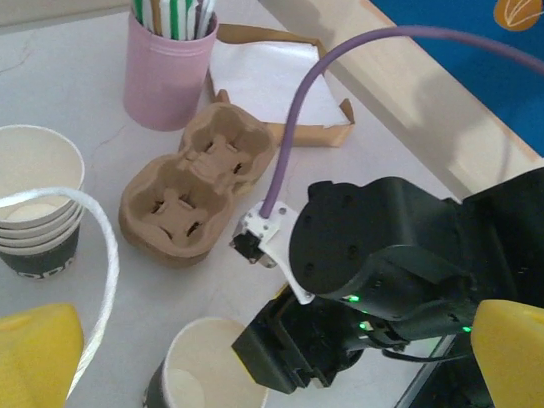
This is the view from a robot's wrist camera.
Q1. How should I move, left or right, to get my gripper in line with the brown cardboard carrier located at (x=179, y=203)? Tell me briefly.
A1. I'm going with left.

Q2. Along the tool's pointing axis, how far past the tip is the brown cardboard carrier located at (x=179, y=203)? Tell me briefly.
A2. It's 321 mm.

